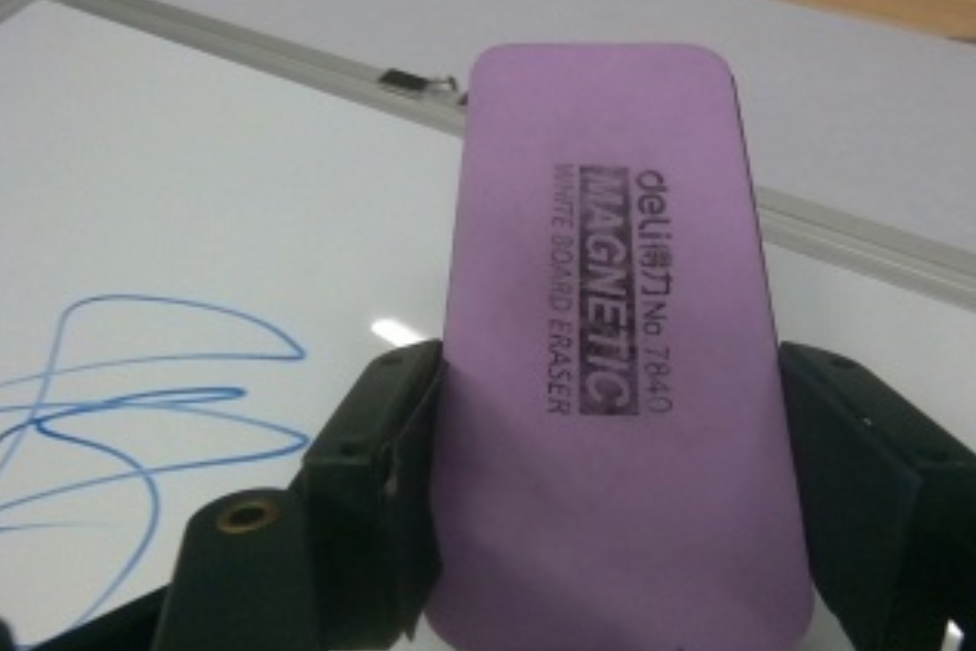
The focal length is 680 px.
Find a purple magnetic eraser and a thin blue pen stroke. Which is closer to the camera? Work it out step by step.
Purple magnetic eraser: pixel (618, 516), depth ≈ 8.2 cm
Thin blue pen stroke: pixel (48, 413), depth ≈ 18.1 cm
Depths: 8.2 < 18.1
Closer: purple magnetic eraser
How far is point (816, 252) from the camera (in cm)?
17.9
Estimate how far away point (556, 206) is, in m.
0.10
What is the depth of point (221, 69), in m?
0.25
